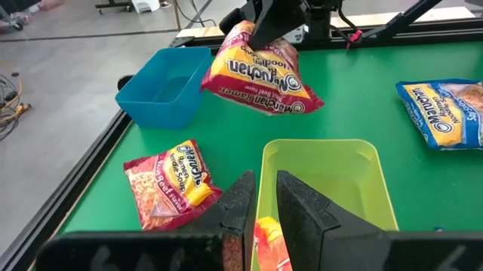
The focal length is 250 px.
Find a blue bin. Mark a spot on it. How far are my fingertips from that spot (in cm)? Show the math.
Where the fingertips would meet: at (266, 180), depth ≈ 11.0 cm
Blue bin: at (171, 87), depth ≈ 53.7 cm
Forward = object depth - fingertip depth = 53.7 - 11.0 = 42.7 cm
Right of the fingertips ≈ -16.8 cm
Down from the fingertips ≈ -13.0 cm
Total distance = √(forward² + right² + down²) = √(42.7² + (-16.8)² + (-13.0)²) = 47.7 cm
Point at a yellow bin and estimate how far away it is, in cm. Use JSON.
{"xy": [336, 165], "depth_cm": 31.0}
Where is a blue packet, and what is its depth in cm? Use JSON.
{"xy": [443, 102], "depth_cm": 35.0}
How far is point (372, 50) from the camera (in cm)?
52.0
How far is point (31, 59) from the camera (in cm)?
299.7
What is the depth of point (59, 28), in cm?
363.3
